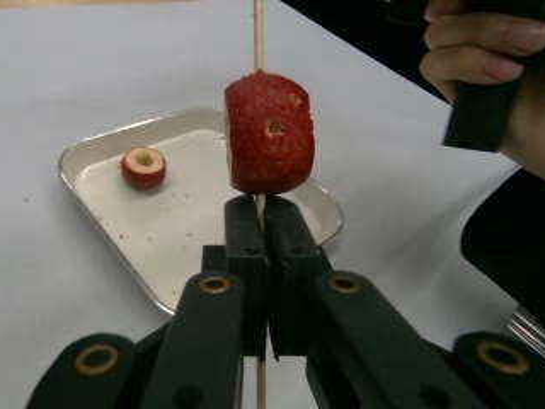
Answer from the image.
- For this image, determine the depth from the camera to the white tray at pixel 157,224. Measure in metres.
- 0.23 m.
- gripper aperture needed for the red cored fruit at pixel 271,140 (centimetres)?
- 2 cm.
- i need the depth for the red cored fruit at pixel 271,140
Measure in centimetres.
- 9 cm.
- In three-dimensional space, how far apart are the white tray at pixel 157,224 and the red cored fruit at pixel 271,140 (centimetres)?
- 16 cm.
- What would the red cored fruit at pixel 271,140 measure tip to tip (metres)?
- 0.03 m.
